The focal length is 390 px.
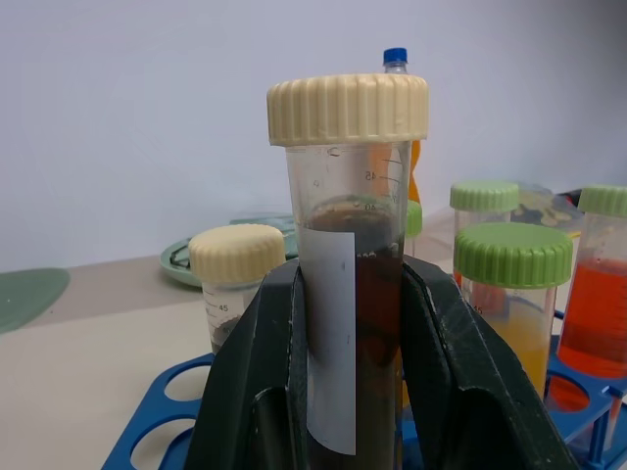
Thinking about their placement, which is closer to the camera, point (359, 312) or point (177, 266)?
point (359, 312)

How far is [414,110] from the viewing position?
0.074m

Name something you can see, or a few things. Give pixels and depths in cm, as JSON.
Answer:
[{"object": "brown tube", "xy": [353, 295], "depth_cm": 7.9}]

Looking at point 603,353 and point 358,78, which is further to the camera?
point 603,353

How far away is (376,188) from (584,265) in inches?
5.66

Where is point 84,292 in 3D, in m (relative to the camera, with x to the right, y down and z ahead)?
(-0.254, 0.064, 0.425)

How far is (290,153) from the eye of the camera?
0.268 ft

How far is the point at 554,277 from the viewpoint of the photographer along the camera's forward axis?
0.114m

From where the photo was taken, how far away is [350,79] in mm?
69

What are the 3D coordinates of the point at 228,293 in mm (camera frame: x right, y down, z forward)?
(-30, 21, 138)

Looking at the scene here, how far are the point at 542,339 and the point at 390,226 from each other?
8.3 cm

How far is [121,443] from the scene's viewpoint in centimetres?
14.1

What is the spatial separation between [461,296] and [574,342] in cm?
14.0

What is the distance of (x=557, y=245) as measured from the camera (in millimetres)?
115

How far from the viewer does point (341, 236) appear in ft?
0.255

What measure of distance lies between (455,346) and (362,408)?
0.114ft

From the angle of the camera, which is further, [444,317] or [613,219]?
[613,219]

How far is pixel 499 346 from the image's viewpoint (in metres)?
0.062
